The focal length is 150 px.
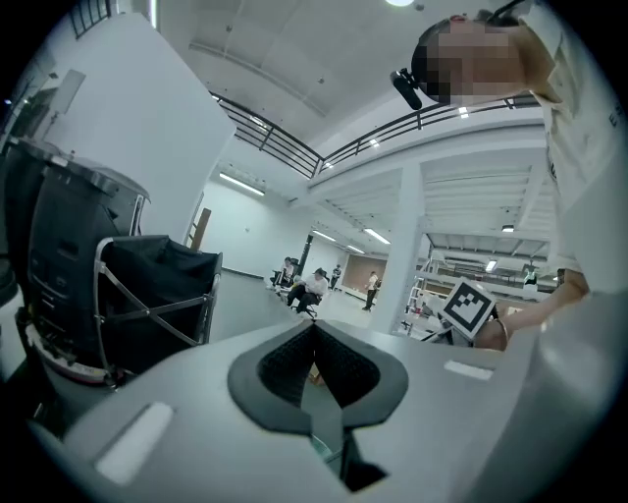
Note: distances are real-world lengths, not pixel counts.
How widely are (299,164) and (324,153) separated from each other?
80.64 inches

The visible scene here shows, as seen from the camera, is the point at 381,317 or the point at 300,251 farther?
the point at 300,251

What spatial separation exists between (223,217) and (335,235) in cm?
350.3

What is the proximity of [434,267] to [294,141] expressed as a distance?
4.100 meters

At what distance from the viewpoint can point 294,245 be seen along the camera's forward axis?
182.09 inches

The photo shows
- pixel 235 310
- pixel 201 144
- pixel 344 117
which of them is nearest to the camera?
pixel 201 144

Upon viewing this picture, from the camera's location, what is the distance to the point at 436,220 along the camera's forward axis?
2.669 metres

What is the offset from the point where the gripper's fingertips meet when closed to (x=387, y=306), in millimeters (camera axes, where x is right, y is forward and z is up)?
(679, 1136, -476)

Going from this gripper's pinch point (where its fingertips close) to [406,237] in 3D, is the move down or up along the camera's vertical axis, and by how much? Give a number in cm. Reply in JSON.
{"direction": "up", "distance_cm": 16.8}

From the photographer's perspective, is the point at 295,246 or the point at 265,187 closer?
the point at 265,187

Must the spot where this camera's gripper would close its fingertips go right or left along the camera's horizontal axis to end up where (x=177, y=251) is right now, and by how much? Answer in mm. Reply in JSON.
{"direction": "left", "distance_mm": 1105}

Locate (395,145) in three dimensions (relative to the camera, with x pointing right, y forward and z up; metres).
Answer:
(1.071, 1.544, 1.339)

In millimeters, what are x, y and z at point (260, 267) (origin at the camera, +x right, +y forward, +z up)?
(-1509, 4103, -532)

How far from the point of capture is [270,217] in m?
4.145

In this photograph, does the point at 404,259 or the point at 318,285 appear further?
the point at 318,285

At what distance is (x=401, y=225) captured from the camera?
4.443ft

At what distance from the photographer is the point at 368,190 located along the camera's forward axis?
8.762 ft

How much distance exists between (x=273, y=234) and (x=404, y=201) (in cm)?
355.8

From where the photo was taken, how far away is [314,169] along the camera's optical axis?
3.538m

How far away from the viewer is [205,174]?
1.085 metres

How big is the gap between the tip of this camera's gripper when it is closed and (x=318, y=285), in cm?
295.2

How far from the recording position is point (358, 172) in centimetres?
210.1

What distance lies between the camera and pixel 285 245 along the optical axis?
4448 millimetres

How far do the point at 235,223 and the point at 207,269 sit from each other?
298.2cm

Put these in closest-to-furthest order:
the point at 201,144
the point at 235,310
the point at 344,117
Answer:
the point at 201,144, the point at 235,310, the point at 344,117

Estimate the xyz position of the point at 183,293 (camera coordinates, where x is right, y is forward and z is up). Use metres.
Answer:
(-0.491, 0.442, -0.167)

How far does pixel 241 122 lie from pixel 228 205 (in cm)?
204.1
